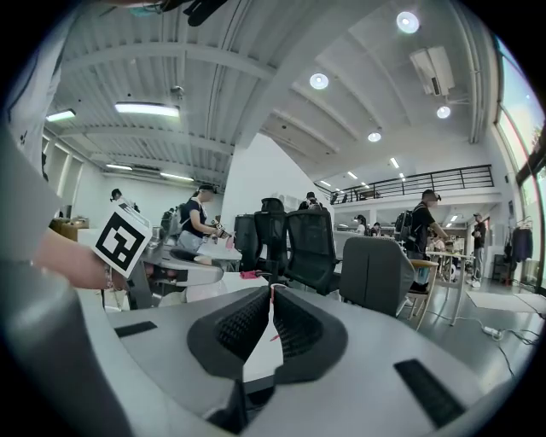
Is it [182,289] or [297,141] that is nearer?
[182,289]

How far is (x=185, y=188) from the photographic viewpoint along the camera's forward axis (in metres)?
4.213

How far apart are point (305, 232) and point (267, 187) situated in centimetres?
242.3

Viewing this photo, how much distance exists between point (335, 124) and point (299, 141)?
2.001m

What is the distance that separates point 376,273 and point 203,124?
3061 mm

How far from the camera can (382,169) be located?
4796 millimetres

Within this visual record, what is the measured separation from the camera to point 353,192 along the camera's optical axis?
621.7 cm

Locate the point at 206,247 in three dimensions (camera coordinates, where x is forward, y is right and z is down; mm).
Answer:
(1596, -894, 341)

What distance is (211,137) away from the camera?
228.4 cm

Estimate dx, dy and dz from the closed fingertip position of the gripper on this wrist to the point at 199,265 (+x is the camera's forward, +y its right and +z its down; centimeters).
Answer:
(7.3, -10.8, 1.6)

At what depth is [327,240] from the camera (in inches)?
34.11

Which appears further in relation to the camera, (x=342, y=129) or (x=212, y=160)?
(x=342, y=129)

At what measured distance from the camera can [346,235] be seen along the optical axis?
1.250 metres

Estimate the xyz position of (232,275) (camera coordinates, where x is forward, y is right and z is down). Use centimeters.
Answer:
(82.0, -27.5, 36.6)

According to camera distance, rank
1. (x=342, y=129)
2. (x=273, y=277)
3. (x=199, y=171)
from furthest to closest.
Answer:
(x=342, y=129)
(x=199, y=171)
(x=273, y=277)

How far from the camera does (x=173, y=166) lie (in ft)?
10.985

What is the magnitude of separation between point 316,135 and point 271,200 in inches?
242.09

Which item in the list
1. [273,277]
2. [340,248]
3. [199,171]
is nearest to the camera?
[273,277]

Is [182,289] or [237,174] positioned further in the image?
[237,174]

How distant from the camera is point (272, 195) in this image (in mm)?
3301

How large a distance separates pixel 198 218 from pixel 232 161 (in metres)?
1.356

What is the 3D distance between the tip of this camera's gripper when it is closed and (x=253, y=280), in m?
0.763

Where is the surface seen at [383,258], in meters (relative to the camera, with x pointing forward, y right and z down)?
(0.503, 0.539, 0.179)

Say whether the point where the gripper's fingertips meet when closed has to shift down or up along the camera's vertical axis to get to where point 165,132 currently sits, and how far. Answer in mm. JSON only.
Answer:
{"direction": "up", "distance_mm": 1954}

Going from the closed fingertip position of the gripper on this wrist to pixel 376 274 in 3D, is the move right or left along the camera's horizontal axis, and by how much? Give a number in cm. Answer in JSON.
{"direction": "right", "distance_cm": 53.8}

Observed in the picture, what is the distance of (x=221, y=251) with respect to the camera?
1.486m

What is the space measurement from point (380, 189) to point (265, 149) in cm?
557.0
